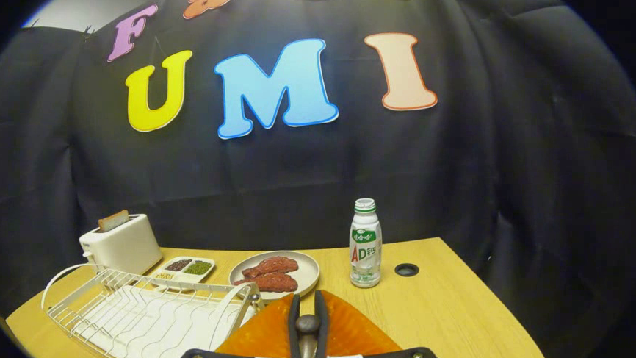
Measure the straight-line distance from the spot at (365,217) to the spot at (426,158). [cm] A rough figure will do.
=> 34 cm.
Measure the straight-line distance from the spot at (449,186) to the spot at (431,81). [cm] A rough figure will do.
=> 36 cm.
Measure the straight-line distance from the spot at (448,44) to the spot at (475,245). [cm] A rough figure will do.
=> 77 cm.
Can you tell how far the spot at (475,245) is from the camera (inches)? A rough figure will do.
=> 26 in.
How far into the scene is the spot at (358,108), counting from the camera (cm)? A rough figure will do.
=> 62 cm.
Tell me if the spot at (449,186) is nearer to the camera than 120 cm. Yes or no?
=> Yes.
